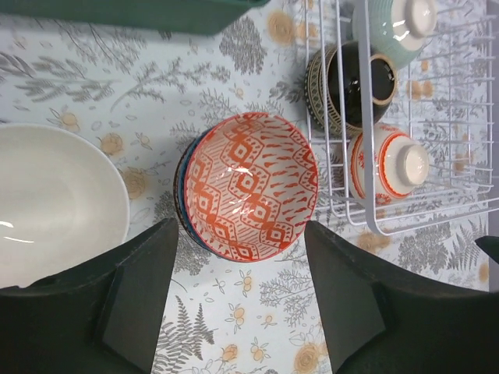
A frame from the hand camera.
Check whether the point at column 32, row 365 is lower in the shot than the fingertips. Yes.
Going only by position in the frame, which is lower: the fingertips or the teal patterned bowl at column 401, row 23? In the frame, the fingertips appear lower than the teal patterned bowl at column 401, row 23.
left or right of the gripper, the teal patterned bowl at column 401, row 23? Pretty sure it's right.
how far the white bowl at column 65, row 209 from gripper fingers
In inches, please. Estimated at 6.7 inches.
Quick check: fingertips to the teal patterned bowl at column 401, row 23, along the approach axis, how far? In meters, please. Approximately 0.290 meters.
